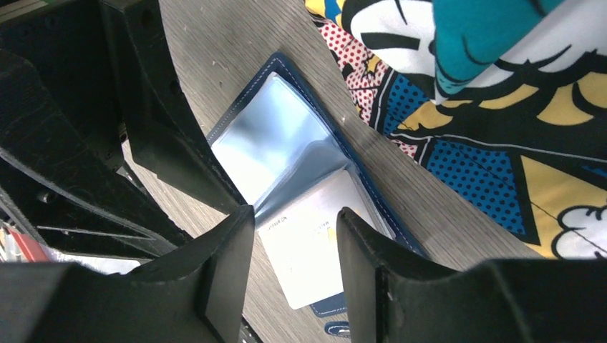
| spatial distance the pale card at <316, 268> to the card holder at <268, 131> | 8.8 cm |
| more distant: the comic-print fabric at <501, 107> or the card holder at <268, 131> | The card holder |
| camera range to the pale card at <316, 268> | 19.0 cm |
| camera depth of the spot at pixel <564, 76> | 11.3 cm |
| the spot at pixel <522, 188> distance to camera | 13.1 cm |
